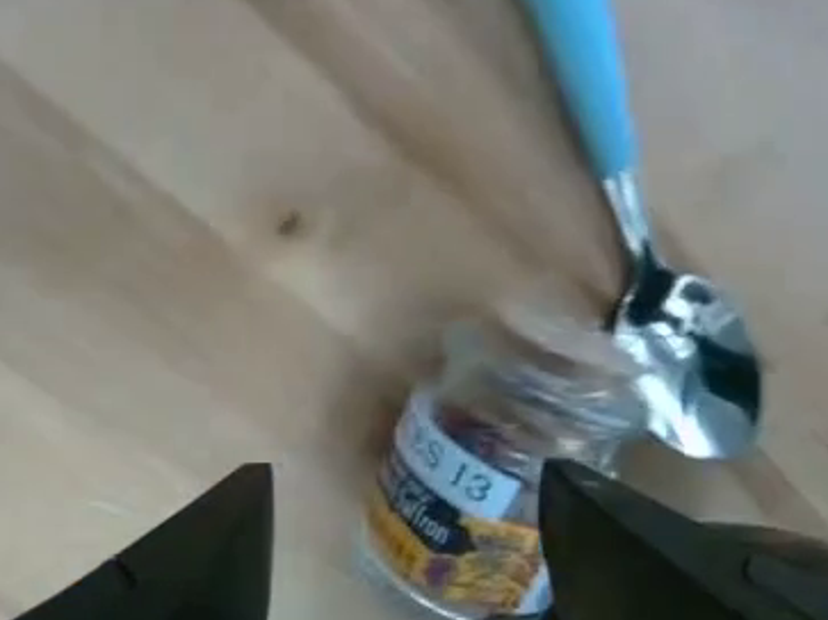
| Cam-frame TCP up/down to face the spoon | Up |
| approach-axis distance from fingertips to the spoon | 2.2 in |
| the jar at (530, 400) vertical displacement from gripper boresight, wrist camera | Up by 0.2 in |
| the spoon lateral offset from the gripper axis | Right by 2.3 in |
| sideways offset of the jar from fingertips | Right by 0.8 in |
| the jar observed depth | 5.2 in |
